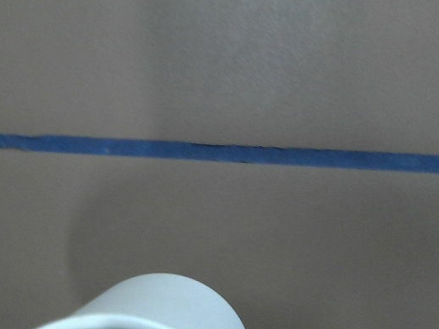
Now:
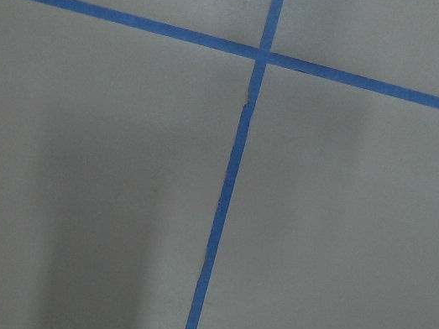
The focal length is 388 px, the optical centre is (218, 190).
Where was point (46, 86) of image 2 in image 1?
[304, 293]
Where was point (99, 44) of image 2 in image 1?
[374, 210]
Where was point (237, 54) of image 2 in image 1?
out of view
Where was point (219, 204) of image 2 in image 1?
out of view
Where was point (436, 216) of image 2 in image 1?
out of view
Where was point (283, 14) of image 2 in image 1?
out of view
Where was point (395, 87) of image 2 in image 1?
out of view
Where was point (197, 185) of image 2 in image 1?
out of view
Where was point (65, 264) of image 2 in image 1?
out of view
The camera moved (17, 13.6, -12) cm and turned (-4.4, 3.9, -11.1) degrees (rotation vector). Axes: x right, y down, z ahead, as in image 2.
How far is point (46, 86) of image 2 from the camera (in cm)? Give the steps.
In image 1: (304, 293)
Lens distortion: small
Corrected for the turn = (304, 293) rotated by (4.4, -3.9, 11.1) degrees = (258, 273)
Parallax in x = 258 - 46 = 212 px
Pixels from centre = 258 - 218 = 40 px
Depth = (focal length × move right - pixels from centre × move ahead) / parallax = (388 × 17 - 40 × (-12)) / 212 = (6596 - (-480)) / 212 = 7076 / 212 = 33.4 cm
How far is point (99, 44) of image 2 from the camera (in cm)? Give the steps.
In image 1: (374, 210)
Lens distortion: small
Corrected for the turn = (374, 210) rotated by (4.4, -3.9, 11.1) degrees = (340, 207)
Parallax in x = 340 - 99 = 241 px
Pixels from centre = 340 - 218 = 122 px
Depth = (focal length × move right - pixels from centre × move ahead) / parallax = (388 × 17 - 122 × (-12)) / 241 = (6596 - (-1464)) / 241 = 8060 / 241 = 33.4 cm
